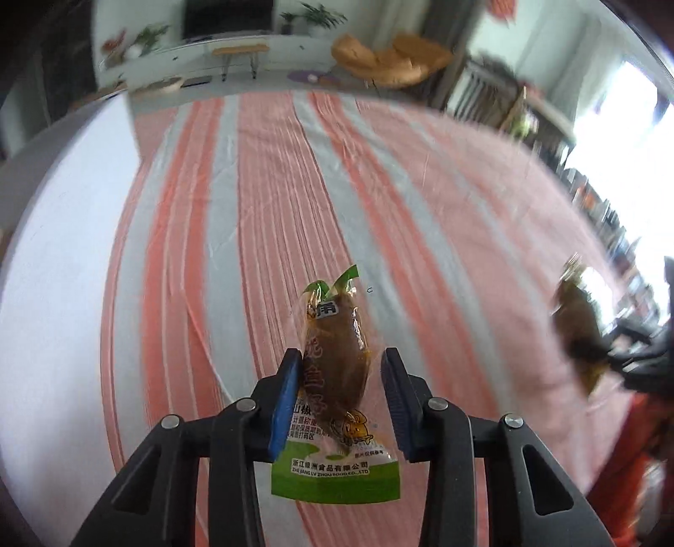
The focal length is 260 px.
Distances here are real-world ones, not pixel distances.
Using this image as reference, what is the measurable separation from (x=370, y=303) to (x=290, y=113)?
311 millimetres

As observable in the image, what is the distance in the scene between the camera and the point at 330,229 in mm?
220

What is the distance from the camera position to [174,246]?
17.9cm

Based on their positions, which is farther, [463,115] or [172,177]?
[463,115]

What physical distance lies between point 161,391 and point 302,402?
0.325 feet

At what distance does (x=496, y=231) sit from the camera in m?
0.28

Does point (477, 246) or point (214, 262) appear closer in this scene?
point (214, 262)

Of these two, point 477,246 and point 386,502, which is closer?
point 386,502

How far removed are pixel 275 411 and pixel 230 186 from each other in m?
0.22

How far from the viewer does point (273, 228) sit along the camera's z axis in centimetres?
20.8

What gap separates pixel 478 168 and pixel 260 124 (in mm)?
351

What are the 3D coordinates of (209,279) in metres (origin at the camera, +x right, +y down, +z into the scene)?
(-0.096, -0.007, 0.174)

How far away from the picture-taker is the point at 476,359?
0.19 meters

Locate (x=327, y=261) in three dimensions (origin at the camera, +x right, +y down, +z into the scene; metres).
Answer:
(-0.010, -0.022, 0.204)

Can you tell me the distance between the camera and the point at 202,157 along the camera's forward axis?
237 mm

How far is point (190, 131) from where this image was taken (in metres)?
0.26

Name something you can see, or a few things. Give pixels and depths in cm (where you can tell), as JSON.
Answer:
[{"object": "striped cloth", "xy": [261, 219], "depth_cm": 21.0}, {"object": "slim squid snack packet", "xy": [337, 378], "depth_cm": 11.7}, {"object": "white board", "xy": [55, 261]}]

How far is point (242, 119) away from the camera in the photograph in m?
0.29
